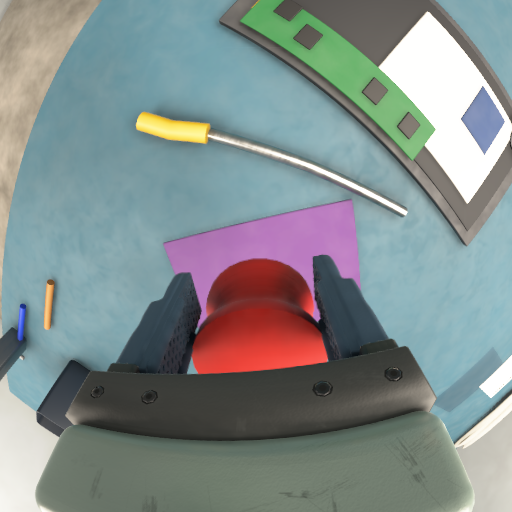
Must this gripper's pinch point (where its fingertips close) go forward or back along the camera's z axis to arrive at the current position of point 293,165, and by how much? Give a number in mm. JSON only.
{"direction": "forward", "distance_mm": 145}

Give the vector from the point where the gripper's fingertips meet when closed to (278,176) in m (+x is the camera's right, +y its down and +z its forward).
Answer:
(0.029, -0.115, 0.164)

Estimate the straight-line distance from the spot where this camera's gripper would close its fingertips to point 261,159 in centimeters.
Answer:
20.5

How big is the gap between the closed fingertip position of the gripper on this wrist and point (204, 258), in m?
0.218

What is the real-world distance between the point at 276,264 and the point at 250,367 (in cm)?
6.1

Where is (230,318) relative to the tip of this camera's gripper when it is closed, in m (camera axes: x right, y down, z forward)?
(-0.010, 0.011, -0.036)

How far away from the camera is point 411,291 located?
1.254 feet

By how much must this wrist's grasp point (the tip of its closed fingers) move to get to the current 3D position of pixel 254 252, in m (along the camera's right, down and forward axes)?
(-0.001, -0.022, 0.201)

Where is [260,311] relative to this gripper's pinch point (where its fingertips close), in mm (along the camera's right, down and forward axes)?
(3, 7, -38)

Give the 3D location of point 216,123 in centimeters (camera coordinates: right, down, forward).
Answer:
(-4.7, -15.9, 29.1)

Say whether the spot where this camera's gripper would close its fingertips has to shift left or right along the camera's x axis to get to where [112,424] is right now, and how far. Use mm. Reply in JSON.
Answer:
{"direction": "left", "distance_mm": 34}

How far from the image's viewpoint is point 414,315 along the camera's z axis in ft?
1.320

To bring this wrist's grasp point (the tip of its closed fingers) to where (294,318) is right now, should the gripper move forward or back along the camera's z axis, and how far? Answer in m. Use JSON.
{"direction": "back", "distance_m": 0.037}

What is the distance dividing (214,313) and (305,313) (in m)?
0.043

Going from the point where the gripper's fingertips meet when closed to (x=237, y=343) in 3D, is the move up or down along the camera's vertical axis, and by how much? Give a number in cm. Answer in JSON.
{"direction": "down", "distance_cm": 2.5}

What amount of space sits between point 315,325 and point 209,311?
0.072m

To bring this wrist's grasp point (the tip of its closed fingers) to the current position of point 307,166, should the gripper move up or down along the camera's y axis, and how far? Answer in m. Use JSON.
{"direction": "up", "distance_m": 0.122}

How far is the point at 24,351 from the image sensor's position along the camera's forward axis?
48.1cm

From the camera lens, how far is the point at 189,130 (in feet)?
0.876

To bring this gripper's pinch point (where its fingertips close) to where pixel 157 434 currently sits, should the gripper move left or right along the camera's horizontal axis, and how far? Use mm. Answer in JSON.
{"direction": "left", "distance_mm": 21}
